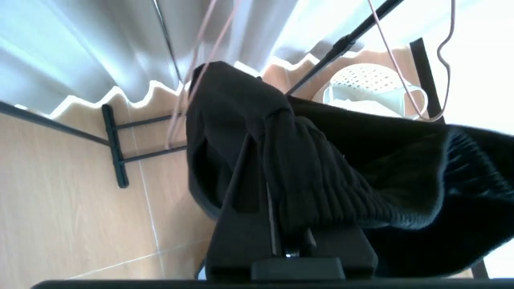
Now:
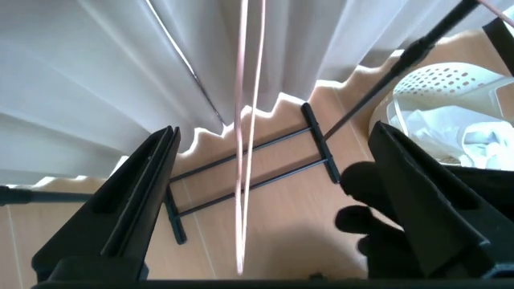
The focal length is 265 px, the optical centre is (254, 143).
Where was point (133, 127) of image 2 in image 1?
[90, 65]
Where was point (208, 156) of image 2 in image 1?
[160, 110]
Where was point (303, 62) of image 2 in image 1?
[262, 37]
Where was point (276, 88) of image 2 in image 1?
[234, 55]
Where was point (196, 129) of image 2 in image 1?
[152, 81]
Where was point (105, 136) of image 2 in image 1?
[58, 69]
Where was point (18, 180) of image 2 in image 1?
out of view
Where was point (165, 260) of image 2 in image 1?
[104, 200]
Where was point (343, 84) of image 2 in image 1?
[294, 67]
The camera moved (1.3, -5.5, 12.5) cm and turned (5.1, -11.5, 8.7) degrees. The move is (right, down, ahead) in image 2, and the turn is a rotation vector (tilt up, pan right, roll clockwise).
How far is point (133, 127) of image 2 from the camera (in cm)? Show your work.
In image 1: (90, 65)
Lens distortion: small
Corrected for the turn = (90, 65) rotated by (-5.1, 11.5, -8.7) degrees = (151, 115)
Shift in x = 151 - 133 = 18 px
Pixels from centre = 151 - 254 = -103 px
Depth = (focal length * move right - pixels from centre * move ahead) / shift = (265 * 1.3 - (-103) * 12.5) / 18 = (344.5 - (-1287.5)) / 18 = 1632 / 18 = 90.7 cm
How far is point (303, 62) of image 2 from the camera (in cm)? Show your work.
In image 1: (262, 37)
Lens distortion: small
Corrected for the turn = (262, 37) rotated by (-5.1, 11.5, -8.7) degrees = (301, 58)
Shift in y = 58 - 62 = -4 px, too small to triangulate
Depth ~ 95.5 cm
